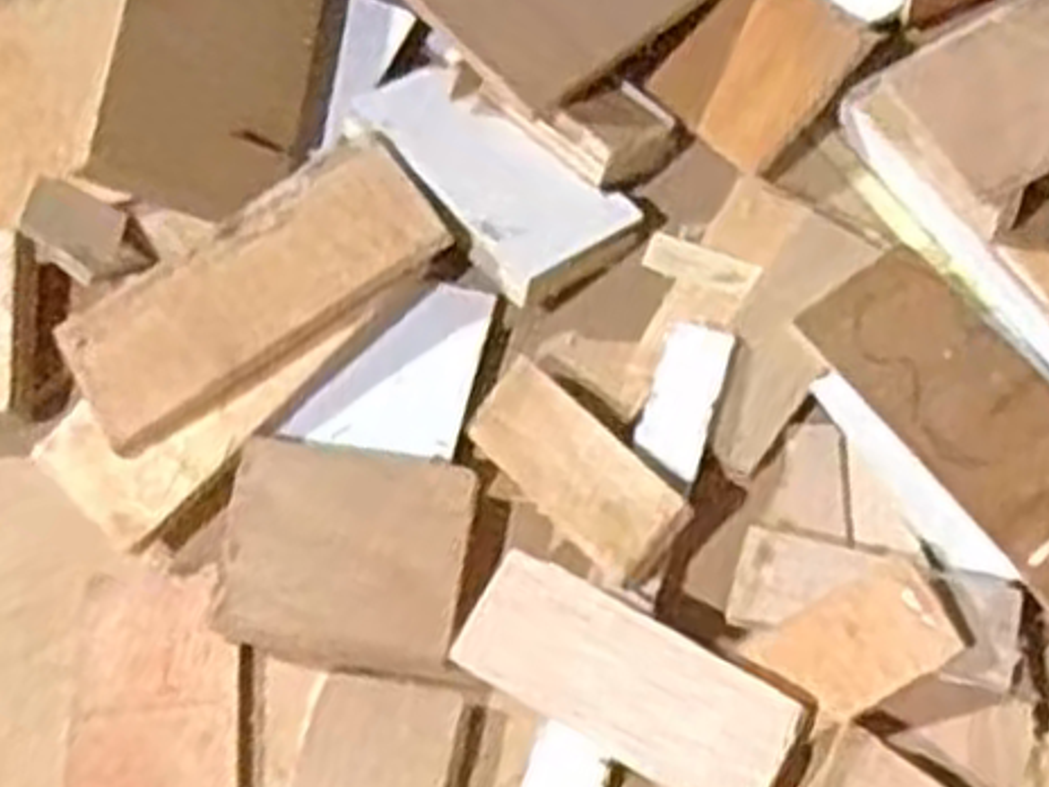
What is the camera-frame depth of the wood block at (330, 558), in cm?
45.6
